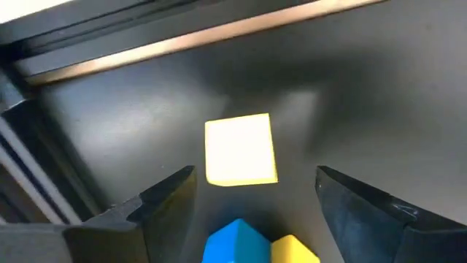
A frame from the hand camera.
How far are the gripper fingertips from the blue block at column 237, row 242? approx. 4.5 cm
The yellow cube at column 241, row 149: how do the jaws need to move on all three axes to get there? left 0.8 cm, up 1.5 cm, back 0.5 cm
